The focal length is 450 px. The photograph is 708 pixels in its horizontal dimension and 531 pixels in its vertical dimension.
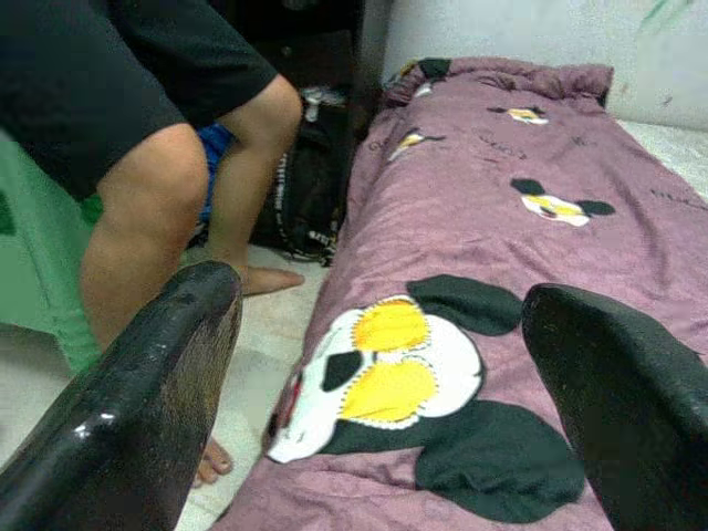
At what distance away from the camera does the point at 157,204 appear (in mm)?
502

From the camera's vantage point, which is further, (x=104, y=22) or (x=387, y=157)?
(x=387, y=157)

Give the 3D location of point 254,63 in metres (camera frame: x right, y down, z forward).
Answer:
(-0.171, -0.339, 0.759)

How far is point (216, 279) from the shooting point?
0.291ft

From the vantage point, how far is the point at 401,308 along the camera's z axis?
39.9 cm

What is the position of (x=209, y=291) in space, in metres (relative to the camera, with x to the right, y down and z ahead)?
(-0.027, 0.005, 0.083)

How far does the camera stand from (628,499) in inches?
2.67

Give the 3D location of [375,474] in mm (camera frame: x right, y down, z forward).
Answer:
(11, 119, 256)

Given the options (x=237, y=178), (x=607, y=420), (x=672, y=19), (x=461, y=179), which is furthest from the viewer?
(x=672, y=19)

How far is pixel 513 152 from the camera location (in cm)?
81.1

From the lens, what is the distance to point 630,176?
75.8cm

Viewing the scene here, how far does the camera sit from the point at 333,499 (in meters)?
0.241

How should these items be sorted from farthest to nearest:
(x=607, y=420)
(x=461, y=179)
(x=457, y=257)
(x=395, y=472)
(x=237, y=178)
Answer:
(x=237, y=178) → (x=461, y=179) → (x=457, y=257) → (x=395, y=472) → (x=607, y=420)

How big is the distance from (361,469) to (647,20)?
1.414 m

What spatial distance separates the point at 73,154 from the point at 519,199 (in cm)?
55.6

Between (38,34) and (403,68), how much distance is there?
3.337 feet

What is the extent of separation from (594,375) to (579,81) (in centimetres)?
131.4

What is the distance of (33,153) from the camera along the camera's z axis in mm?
524

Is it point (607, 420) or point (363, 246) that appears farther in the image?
point (363, 246)

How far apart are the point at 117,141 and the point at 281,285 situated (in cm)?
63.1

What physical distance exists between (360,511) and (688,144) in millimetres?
1282

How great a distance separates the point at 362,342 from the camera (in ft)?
1.226

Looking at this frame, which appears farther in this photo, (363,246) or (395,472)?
(363,246)
